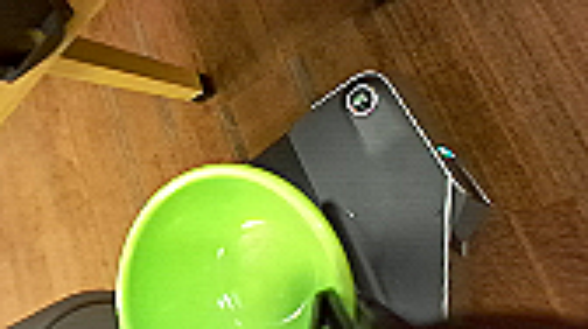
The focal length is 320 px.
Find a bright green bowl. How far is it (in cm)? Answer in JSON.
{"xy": [232, 253], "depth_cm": 17.0}
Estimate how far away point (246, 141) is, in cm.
107.3
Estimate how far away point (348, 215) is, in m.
0.578
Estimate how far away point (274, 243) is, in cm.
16.2
